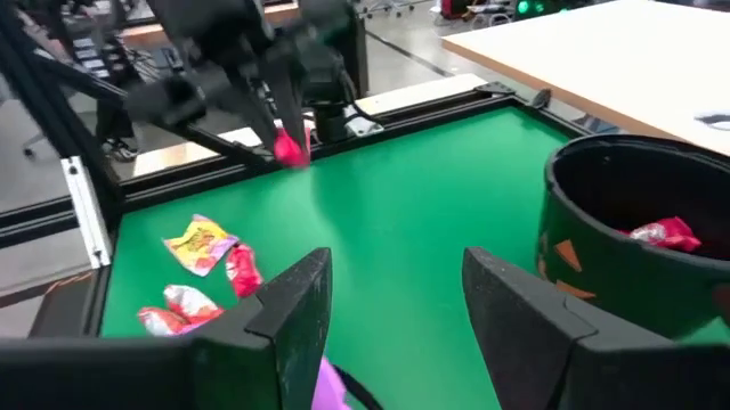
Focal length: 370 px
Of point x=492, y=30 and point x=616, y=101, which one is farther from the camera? point x=492, y=30
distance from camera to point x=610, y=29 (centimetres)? 96.7
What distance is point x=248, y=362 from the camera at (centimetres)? 5.0
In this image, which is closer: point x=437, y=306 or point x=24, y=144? point x=437, y=306
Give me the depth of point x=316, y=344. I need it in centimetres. 8.8
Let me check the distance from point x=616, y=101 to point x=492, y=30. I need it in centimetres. 49.2
